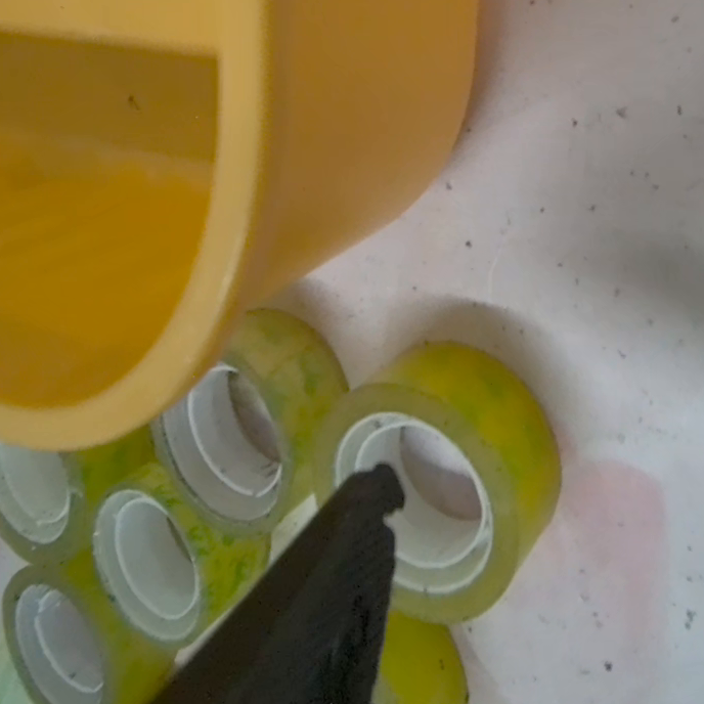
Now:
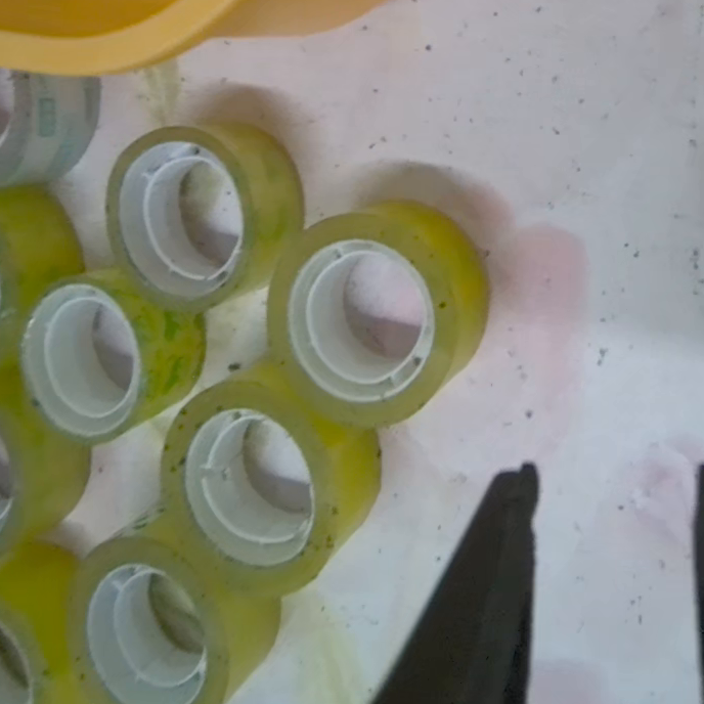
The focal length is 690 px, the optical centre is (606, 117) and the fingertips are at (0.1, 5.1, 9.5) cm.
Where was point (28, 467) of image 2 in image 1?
[113, 652]
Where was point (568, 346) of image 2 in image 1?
[650, 601]
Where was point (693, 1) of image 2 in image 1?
out of view
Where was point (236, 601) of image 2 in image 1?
out of view
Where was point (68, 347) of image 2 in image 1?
[140, 537]
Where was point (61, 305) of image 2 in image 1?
[126, 503]
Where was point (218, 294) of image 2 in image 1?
[271, 515]
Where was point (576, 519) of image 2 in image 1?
out of view
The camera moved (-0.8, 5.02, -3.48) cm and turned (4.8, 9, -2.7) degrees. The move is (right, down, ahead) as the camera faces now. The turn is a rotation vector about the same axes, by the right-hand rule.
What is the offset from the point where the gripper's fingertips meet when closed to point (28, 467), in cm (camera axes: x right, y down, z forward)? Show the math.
In image 1: (113, 652)
Lens distortion: small
Corrected for the turn = (113, 652) rotated by (-4.8, -9, 2.7) degrees = (-159, 813)
Disparity in y = 813 - 467 = 346 px
Pixels from centre = 813 - 117 = 696 px
Depth = (focal length · move down - pixels from centre · move ahead) / disparity = (690 · 5.02 - 696 · (-3.48)) / 346 = (3463.8 - (-2422.08)) / 346 = 5885.88 / 346 = 17.0 cm
Right of the camera ≈ -14.3 cm
Down from the camera ≈ 8.1 cm
Offset = (right, down, depth) - fingertips = (-14.3, 8.1, 17.0) - (0.1, 5.1, 9.5) = (-14.4, 3.0, 7.5) cm
Would closing now pinch that exact spot? no
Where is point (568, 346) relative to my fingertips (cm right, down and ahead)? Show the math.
In image 1: (650, 601)
Lens distortion: small
Corrected for the turn = (650, 601) rotated by (-4.8, -9, 2.7) degrees = (515, 695)
Disparity in y = 695 - 346 = 349 px
Pixels from centre = 695 - 117 = 578 px
Depth = (focal length · move down - pixels from centre · move ahead) / disparity = (690 · 5.02 - 578 · (-3.48)) / 349 = (3463.8 - (-2011.44)) / 349 = 5475.24 / 349 = 15.7 cm
Right of the camera ≈ -0.8 cm
Down from the camera ≈ 4.9 cm
Offset = (right, down, depth) - fingertips = (-0.8, 4.9, 15.7) - (0.1, 5.1, 9.5) = (-0.9, -0.2, 6.2) cm
Would closing now pinch that exact spot? no
